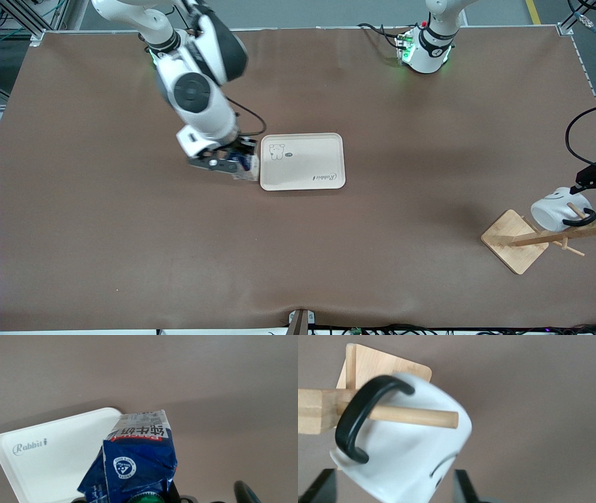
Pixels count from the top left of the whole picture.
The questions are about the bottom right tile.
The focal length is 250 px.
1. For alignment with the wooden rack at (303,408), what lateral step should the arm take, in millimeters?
47mm to the left
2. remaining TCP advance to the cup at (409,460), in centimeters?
roughly 2.6cm
